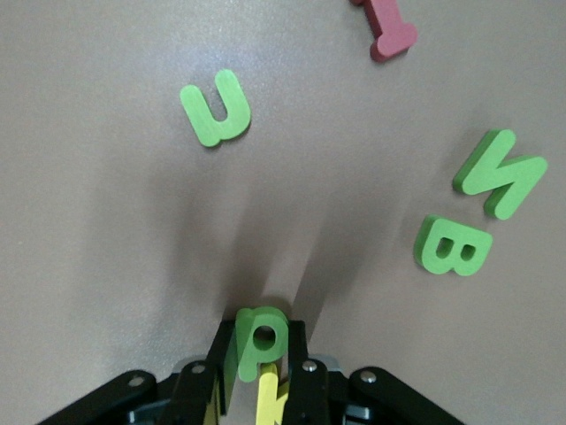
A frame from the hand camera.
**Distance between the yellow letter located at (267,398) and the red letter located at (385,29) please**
That's roughly 16.5cm.

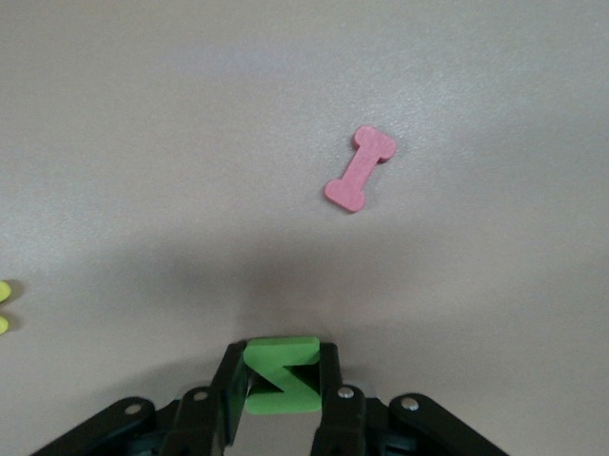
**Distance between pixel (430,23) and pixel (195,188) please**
That's roughly 11.5cm.

